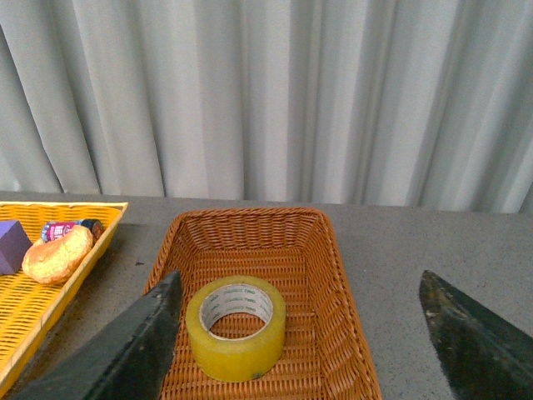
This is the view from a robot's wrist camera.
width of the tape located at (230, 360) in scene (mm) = 101
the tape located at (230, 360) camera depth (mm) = 323
